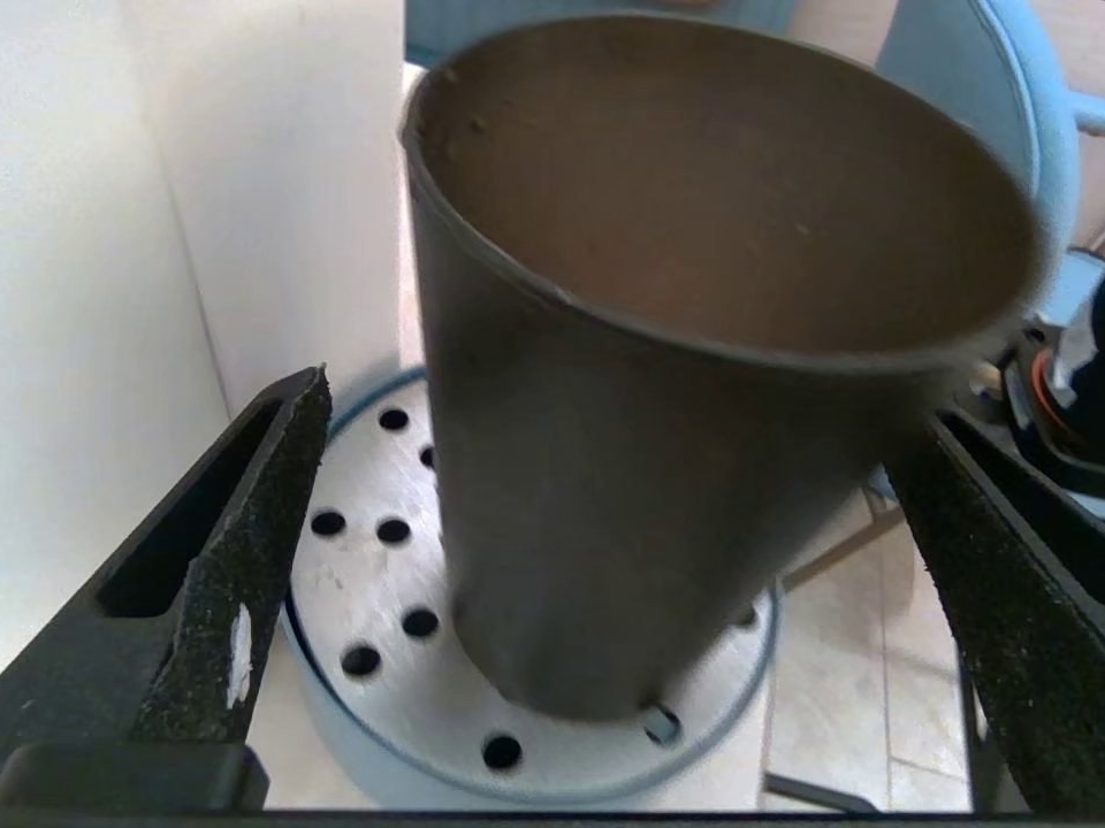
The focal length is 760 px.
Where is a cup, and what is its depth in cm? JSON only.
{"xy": [676, 461], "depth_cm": 8.0}
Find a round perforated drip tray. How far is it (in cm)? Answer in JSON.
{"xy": [365, 576], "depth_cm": 17.2}
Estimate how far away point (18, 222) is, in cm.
8.7
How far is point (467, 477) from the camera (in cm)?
10.6
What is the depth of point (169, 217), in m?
0.103
